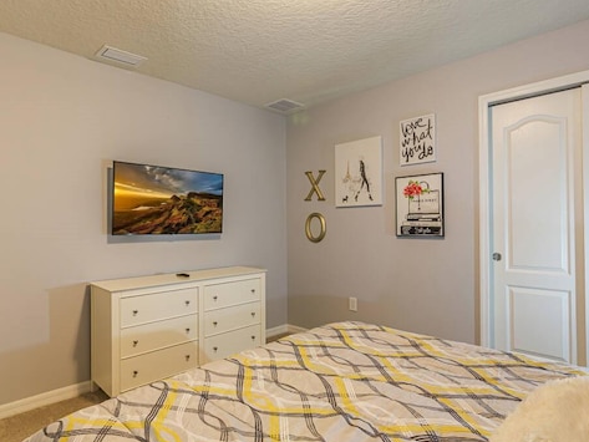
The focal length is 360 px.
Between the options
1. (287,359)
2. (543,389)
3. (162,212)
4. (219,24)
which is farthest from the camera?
(162,212)

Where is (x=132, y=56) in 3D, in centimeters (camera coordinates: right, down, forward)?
(-122, -124, 278)

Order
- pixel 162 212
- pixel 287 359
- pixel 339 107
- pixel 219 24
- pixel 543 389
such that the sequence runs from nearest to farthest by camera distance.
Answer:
pixel 543 389 < pixel 287 359 < pixel 219 24 < pixel 162 212 < pixel 339 107

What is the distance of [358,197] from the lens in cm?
358

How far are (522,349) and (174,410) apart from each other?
255cm

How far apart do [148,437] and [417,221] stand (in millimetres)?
2659

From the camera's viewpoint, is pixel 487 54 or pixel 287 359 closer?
pixel 287 359

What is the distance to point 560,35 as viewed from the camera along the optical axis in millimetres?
2442

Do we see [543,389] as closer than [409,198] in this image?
Yes

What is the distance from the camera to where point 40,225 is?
2.58 metres

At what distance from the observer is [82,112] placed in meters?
2.78

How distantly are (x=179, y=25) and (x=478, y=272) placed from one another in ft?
9.05

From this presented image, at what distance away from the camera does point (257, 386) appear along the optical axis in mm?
1352

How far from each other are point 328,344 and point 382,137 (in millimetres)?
2218

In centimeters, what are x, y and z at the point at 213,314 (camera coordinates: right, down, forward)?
(-66, 77, 298)

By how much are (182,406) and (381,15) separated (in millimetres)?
2353

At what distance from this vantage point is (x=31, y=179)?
255 centimetres

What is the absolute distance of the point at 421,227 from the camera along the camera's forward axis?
122 inches

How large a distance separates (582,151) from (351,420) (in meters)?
2.38

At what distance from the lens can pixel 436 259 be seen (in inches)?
119

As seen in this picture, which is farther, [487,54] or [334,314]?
[334,314]

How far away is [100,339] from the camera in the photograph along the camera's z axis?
8.54 feet

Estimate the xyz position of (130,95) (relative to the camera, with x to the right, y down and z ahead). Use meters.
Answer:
(-1.36, -1.04, 3.04)
